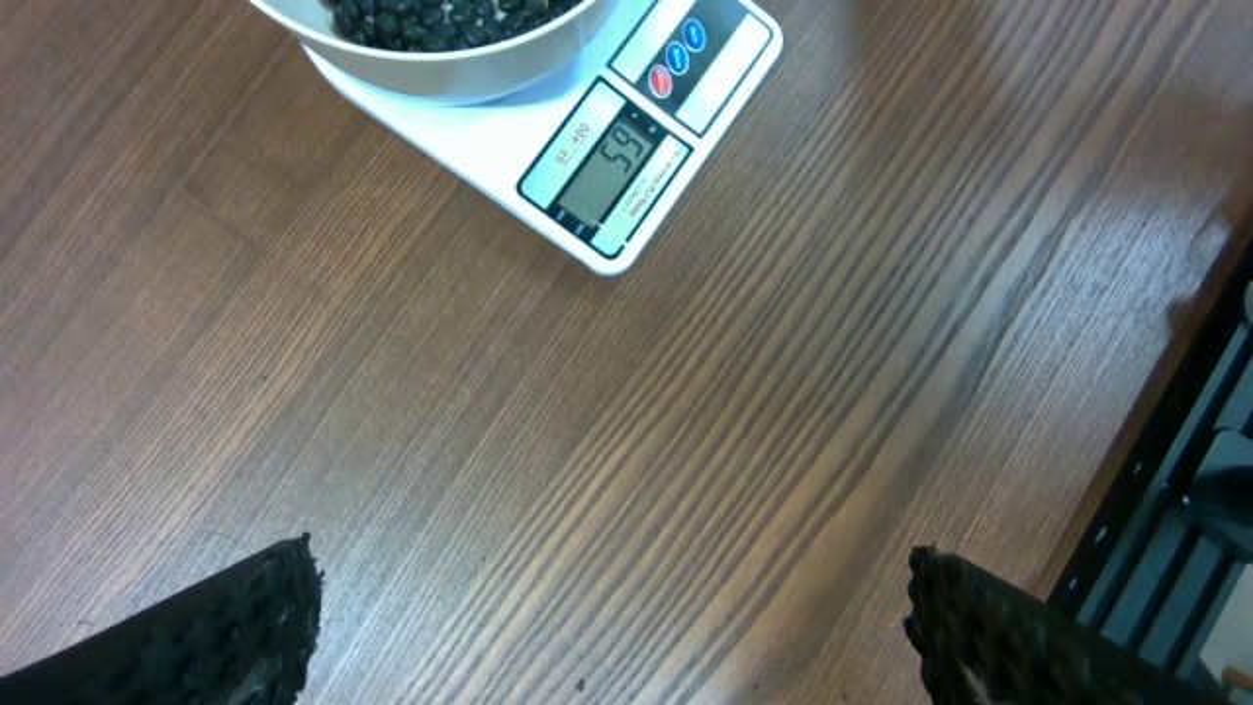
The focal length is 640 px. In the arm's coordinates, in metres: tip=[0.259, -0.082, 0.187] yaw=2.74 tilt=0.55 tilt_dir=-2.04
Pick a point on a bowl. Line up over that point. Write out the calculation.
Bowl: at (466, 77)
Where the gripper would land: (608, 468)
Gap right in the image: about -0.052 m
Gap up in the image: about 0.140 m
Image right, in the arm's axes = (cos(yaw), sin(yaw)) = (cos(2.74), sin(2.74)) = (-0.920, 0.391)
Image up, in the arm's axes = (-sin(yaw), cos(yaw)) = (-0.391, -0.920)
Move = gap right * image right + gap up * image up = -0.052 * (-0.920, 0.391) + 0.140 * (-0.391, -0.920) = (-0.007, -0.149) m
Goal = tip + move = (0.259, -0.082) + (-0.007, -0.149) = (0.252, -0.231) m
Length of the move = sqrt((-0.007)^2 + (-0.149)^2) = 0.149 m
Lined up to begin with (within 0.02 m)? 0.149 >= 0.02, so no
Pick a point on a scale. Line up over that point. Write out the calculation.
Scale: at (584, 149)
Where the gripper would land: (608, 468)
Gap right in the image: about -0.013 m
Gap up in the image: about 0.143 m
Image right, in the arm's axes = (cos(yaw), sin(yaw)) = (cos(2.74), sin(2.74)) = (-0.920, 0.391)
Image up, in the arm's axes = (-sin(yaw), cos(yaw)) = (-0.391, -0.920)
Move = gap right * image right + gap up * image up = -0.013 * (-0.920, 0.391) + 0.143 * (-0.391, -0.920) = (-0.044, -0.137) m
Goal = tip + move = (0.259, -0.082) + (-0.044, -0.137) = (0.215, -0.219) m
Length of the move = sqrt((-0.044)^2 + (-0.137)^2) = 0.144 m
Lined up to begin with (within 0.02 m)? 0.144 >= 0.02, so no
